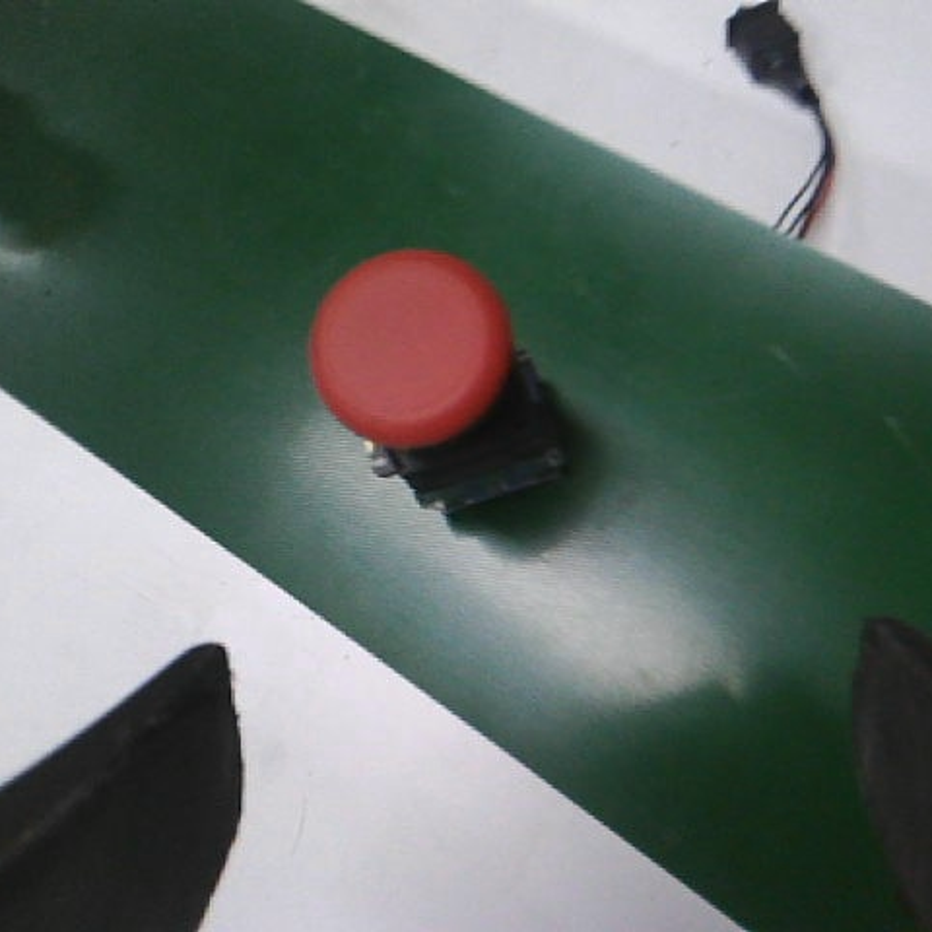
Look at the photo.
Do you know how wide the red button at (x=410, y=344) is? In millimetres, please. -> 33 mm
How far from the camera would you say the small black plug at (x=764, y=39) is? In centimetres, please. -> 32.7 cm
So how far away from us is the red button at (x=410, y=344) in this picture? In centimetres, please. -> 15.6 cm
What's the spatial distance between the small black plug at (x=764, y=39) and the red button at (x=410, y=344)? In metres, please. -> 0.231 m
